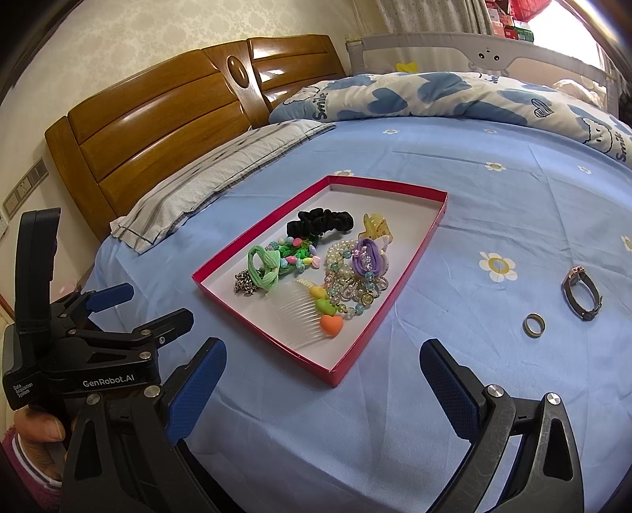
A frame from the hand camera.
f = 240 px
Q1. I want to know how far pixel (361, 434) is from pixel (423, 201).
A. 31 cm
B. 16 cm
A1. A

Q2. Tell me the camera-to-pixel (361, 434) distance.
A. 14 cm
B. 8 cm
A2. A

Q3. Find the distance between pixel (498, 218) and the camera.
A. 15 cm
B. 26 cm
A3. B

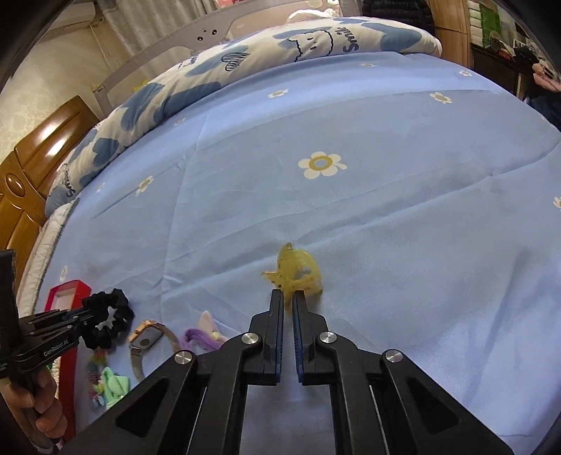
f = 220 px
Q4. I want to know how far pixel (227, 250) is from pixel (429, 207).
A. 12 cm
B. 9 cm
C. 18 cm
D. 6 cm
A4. C

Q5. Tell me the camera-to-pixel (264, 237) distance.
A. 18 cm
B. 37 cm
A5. A

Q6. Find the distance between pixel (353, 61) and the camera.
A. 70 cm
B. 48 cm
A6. B

